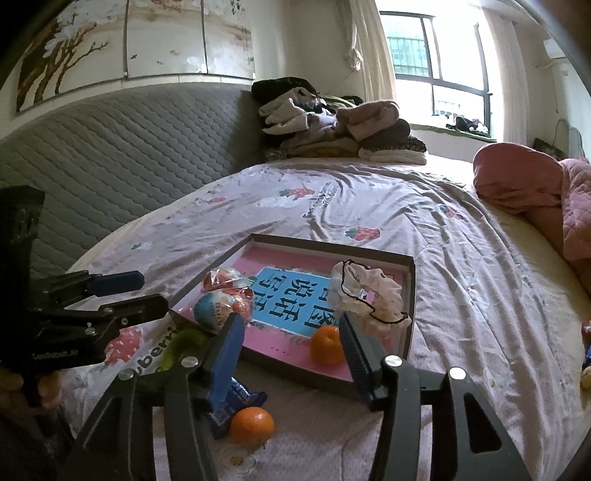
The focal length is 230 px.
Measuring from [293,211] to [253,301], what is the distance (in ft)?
1.114

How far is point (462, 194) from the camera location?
530 millimetres

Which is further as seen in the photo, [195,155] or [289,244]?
[195,155]

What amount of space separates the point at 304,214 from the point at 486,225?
0.463 m

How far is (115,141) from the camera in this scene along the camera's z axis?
0.567m

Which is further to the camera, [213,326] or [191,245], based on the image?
[191,245]

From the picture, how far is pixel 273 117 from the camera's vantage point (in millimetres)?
1208

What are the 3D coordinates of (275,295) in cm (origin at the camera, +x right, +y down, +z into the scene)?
(-2.6, 5.2, 32.4)

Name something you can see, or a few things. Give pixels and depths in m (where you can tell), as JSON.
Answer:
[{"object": "white scrunchie", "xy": [365, 292], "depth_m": 0.255}, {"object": "shallow pink tray", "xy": [408, 296]}, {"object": "tangerine", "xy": [325, 344], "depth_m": 0.208}, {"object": "blue snack packet", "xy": [236, 403], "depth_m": 0.169}]

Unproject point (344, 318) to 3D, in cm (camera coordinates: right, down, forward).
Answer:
(2.7, 3.1, 11.3)

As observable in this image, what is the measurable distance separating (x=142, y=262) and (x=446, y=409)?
55.3cm

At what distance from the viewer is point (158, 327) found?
28.5 centimetres

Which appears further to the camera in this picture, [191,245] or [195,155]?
[195,155]

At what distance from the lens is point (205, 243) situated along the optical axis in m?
0.474

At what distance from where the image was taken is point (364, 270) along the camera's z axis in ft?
0.879

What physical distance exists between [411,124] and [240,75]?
1968 millimetres

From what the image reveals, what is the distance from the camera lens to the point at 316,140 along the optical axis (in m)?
1.215

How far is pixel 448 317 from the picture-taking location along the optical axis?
24.3 centimetres
